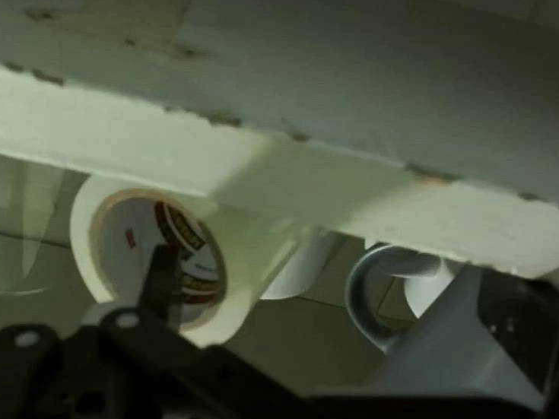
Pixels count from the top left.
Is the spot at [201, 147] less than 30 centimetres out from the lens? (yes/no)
yes
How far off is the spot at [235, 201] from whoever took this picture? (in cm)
12.6 centimetres
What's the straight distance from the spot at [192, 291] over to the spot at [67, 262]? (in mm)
104 millimetres
